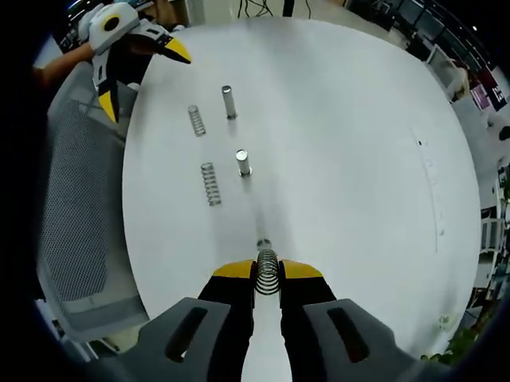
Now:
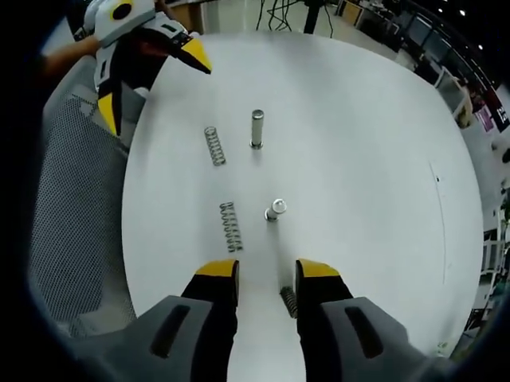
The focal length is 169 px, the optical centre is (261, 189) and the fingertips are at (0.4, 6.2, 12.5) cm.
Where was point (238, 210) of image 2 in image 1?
[217, 170]
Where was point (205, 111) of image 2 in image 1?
[189, 94]
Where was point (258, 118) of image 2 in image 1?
[227, 92]
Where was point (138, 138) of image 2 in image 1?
[133, 124]
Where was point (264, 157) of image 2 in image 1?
[239, 126]
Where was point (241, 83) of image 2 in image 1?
[218, 67]
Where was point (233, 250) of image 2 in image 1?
[212, 203]
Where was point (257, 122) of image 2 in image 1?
[227, 96]
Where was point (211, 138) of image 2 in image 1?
[194, 115]
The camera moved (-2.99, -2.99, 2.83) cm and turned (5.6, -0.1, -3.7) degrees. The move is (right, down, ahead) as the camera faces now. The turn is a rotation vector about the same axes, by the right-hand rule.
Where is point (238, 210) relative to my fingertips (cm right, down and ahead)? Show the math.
In image 1: (217, 170)
Lens distortion: small
Corrected for the turn = (217, 170) rotated by (-5.6, 0.1, 3.7) degrees = (218, 184)
Disparity in y = 184 − 210 = -26 px
Pixels from centre = 184 − 189 = -5 px
Depth = (focal length × move down − pixels from centre × move ahead) / disparity = (169 × (-2.99) − (-5) × 2.83) / (-26) = (-505.31 − (-14.15)) / (-26) = -491.16 / (-26) = 18.9 cm
Right of the camera = (x − centre x) × depth / focal length = (238 − 261) × 18.9 / 169 = -2.6 cm
Down from the camera = (y − centre y) × depth / focal length = (210 − 189) × 18.9 / 169 = 2.3 cm
Offset = (right, down, depth) − fingertips = (-2.6, 2.3, 18.9) − (0.4, 6.2, 12.5) = (-3.0, -3.9, 6.4) cm
If I closed now, would that point be between the fingertips? no
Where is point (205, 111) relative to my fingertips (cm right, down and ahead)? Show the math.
In image 1: (189, 94)
Lens distortion: too large to triangulate
Depth ≈ 22.0 cm
Right of the camera ≈ -8.1 cm
Down from the camera ≈ -11.4 cm
Offset = (right, down, depth) − fingertips = (-8.1, -11.4, 22.0) − (0.4, 6.2, 12.5) = (-8.5, -17.6, 9.5) cm
If I closed now, would that point be between the fingertips? no
